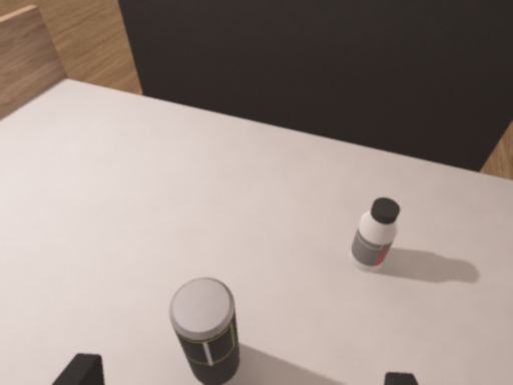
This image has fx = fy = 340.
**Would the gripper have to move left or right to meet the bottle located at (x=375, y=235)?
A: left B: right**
B

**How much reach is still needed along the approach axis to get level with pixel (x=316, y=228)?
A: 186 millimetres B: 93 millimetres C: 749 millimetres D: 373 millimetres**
D

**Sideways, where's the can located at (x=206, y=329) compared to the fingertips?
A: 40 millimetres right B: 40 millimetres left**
B

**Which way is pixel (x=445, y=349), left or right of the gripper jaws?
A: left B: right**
B

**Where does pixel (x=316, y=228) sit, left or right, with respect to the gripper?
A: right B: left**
A

